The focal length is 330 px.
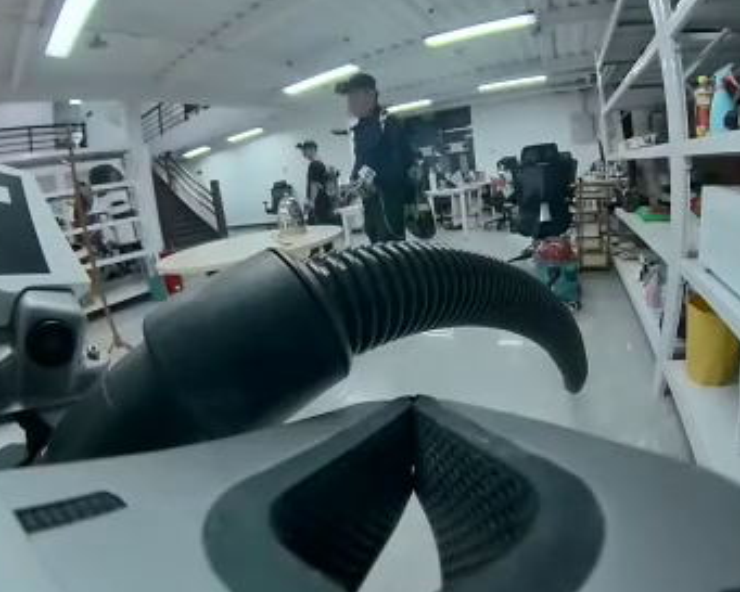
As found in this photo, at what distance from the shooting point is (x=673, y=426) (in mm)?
930

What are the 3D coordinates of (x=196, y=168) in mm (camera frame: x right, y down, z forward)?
(-3340, -2299, 5630)

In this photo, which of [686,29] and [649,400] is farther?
[649,400]

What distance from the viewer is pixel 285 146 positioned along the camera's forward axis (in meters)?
5.115

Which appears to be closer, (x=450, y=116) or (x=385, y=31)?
(x=385, y=31)

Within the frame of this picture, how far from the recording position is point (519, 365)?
163.3 cm

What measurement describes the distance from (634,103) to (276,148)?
16.747 feet

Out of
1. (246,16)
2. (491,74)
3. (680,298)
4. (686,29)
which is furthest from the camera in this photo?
(491,74)

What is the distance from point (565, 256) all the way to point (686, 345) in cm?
114.9

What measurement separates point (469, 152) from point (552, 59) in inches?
86.78

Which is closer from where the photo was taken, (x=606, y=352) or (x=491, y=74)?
(x=606, y=352)

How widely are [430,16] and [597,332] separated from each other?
12.001 ft

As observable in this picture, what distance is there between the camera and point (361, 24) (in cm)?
299.6

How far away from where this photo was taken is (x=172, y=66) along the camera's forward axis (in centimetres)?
328.8

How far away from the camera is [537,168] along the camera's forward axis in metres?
2.366

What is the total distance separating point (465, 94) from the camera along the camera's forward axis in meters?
4.824

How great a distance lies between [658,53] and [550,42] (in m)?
4.110

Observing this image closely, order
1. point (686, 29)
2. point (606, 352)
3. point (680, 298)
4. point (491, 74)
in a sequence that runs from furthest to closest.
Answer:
point (491, 74) → point (606, 352) → point (680, 298) → point (686, 29)

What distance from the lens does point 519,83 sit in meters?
4.458

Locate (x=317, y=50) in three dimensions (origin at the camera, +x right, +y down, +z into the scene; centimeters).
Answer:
(-78.0, -317.5, 360.0)

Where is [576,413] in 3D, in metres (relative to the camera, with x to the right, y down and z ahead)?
(0.842, 0.521, 1.207)

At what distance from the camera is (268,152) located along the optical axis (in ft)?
17.118

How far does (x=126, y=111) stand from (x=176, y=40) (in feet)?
5.273
